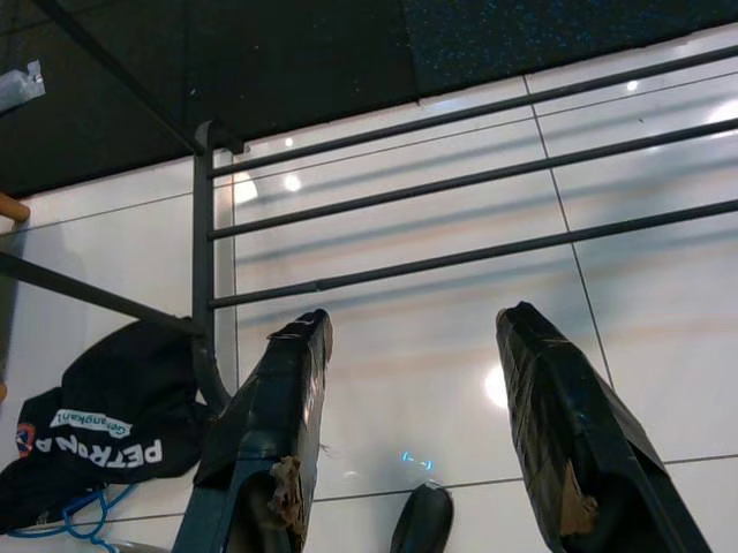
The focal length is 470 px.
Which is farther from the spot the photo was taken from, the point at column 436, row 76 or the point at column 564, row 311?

The point at column 436, row 76 is further away.

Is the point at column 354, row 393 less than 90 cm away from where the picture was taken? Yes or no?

yes

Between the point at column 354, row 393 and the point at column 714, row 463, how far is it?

Estimated: 43.6 cm.

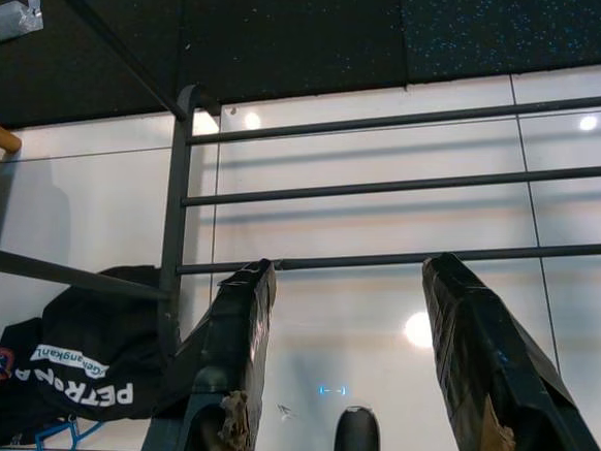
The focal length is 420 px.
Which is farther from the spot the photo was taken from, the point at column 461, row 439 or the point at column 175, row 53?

The point at column 175, row 53 is further away.

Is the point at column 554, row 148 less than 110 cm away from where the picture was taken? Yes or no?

yes

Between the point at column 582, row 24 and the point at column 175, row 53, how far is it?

Estimated: 71.6 cm.

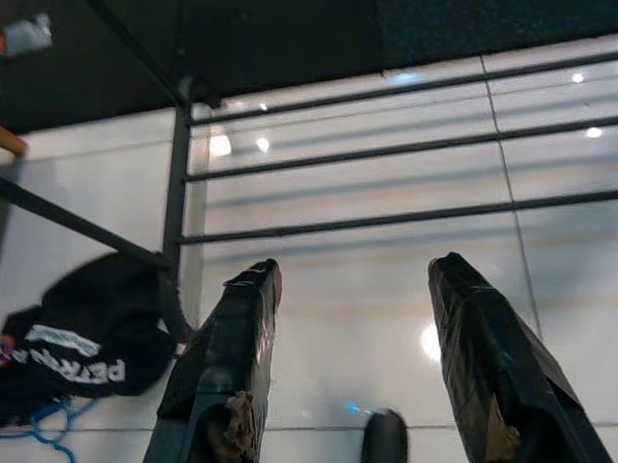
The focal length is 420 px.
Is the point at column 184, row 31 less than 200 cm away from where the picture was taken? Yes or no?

yes

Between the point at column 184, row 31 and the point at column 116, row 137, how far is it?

Estimated: 26.7 cm.

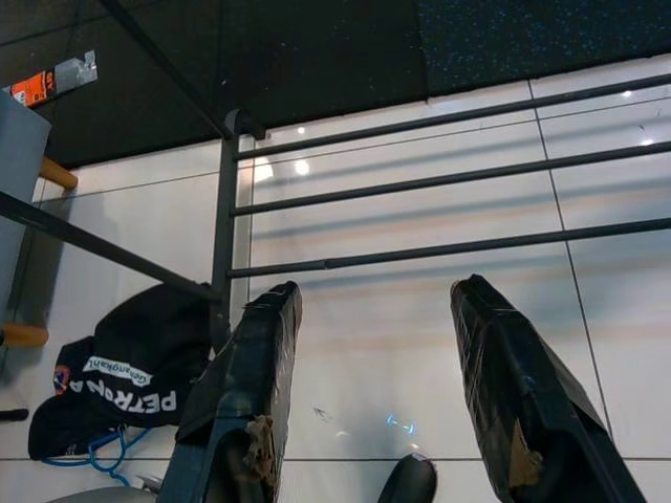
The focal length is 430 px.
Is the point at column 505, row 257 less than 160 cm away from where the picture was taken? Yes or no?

yes

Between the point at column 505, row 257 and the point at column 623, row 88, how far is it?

Estimated: 26.7 cm.

